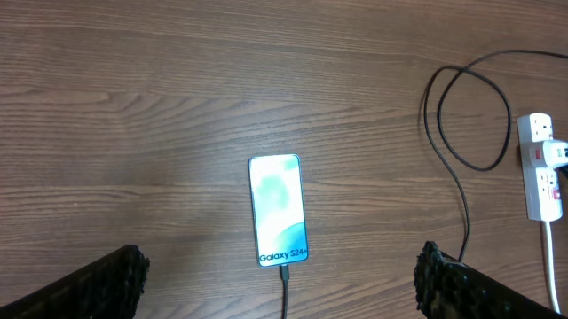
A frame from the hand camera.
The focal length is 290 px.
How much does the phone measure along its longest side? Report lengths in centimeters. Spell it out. Sixteen centimetres
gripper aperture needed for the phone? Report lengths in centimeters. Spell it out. Seven centimetres
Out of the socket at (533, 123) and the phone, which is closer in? The phone
